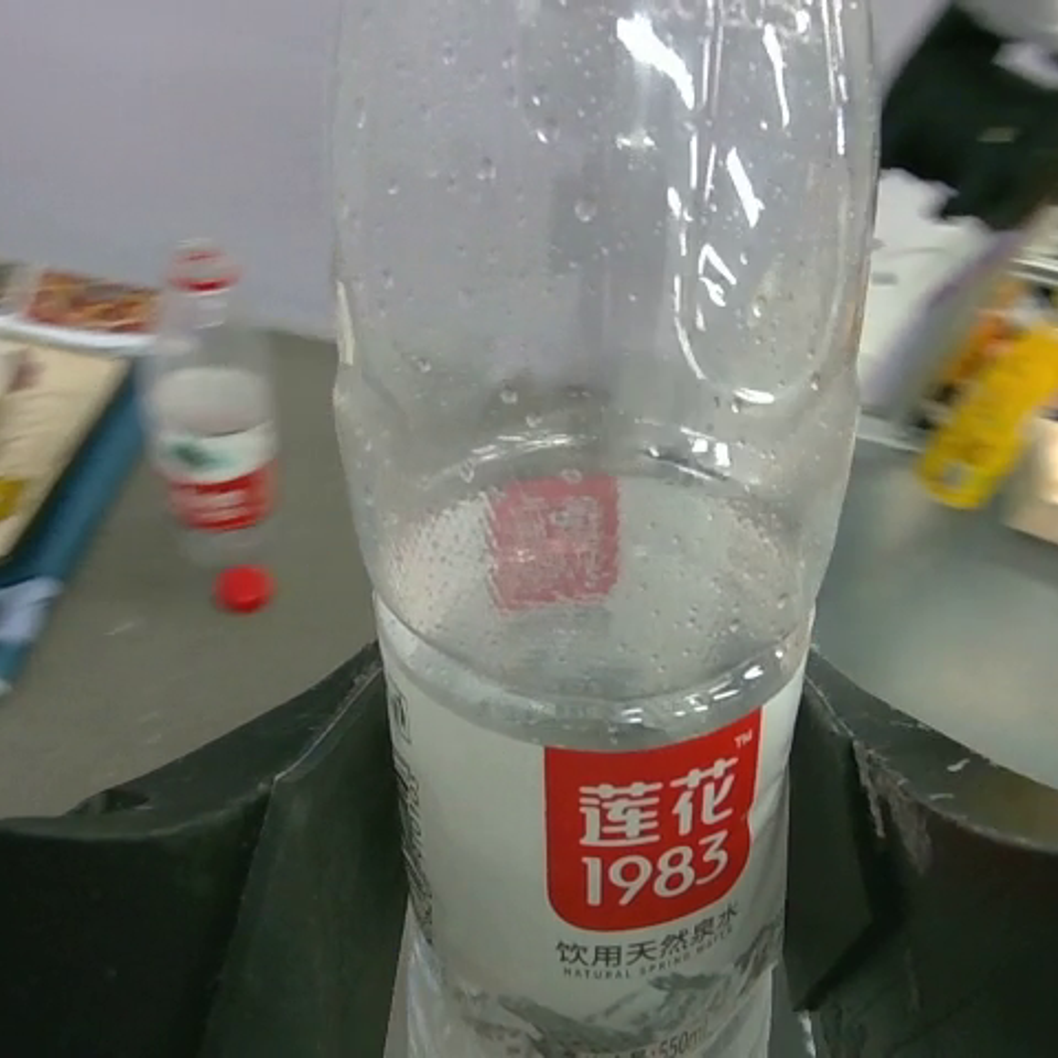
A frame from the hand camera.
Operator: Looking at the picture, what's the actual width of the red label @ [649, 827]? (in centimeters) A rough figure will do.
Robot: 2
